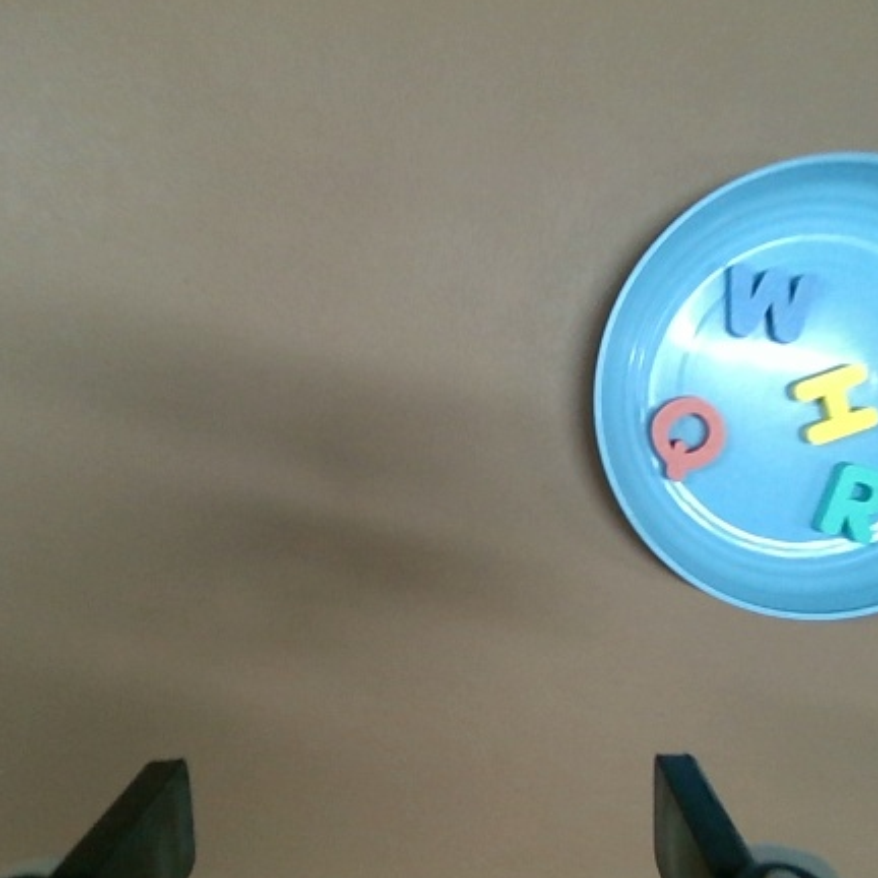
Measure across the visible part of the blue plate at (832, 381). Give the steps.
True span ~ 19.6 cm
Edge pixels: (832, 155), (832, 618)
Span in the image = 618 - 155 = 463 px
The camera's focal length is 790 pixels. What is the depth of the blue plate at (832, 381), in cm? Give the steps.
Distance = focal length * true span / span in the image = 790 * 19.6 / 463 = 33.4 cm
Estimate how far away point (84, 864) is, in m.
0.114
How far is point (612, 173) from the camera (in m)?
0.345
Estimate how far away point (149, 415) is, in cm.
37.2
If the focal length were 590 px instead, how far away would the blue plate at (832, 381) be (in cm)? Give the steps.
Distance = focal length * true span / span in the image = 590 * 19.6 / 463 = 25.0 cm
